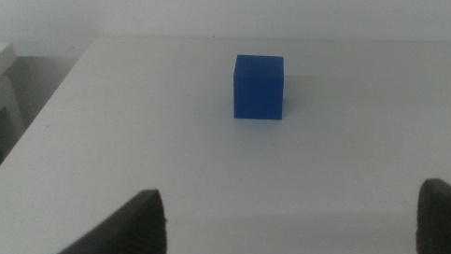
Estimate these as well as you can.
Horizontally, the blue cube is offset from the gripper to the left.
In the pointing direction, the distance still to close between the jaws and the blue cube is 30 centimeters.
